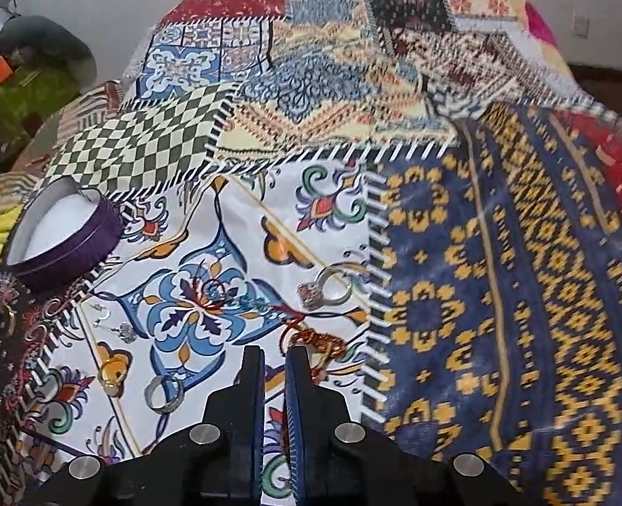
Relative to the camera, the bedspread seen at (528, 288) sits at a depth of 159mm.
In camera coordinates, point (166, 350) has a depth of 198mm.
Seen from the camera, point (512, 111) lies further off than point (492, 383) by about 90mm.
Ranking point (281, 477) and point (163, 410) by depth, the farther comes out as point (163, 410).
